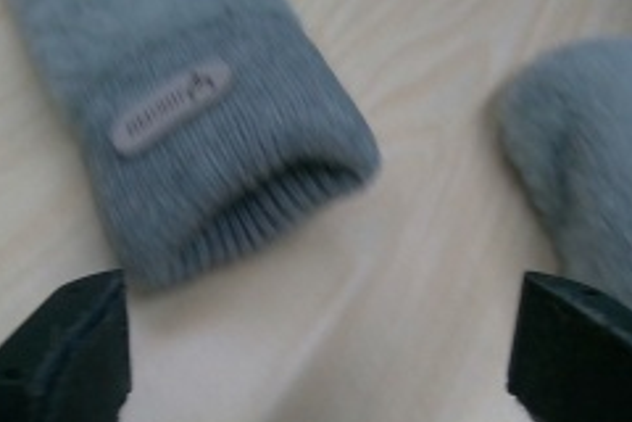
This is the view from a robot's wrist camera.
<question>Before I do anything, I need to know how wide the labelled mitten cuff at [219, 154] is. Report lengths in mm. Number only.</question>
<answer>73</answer>
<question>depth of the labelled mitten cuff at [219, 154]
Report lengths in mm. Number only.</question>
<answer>150</answer>
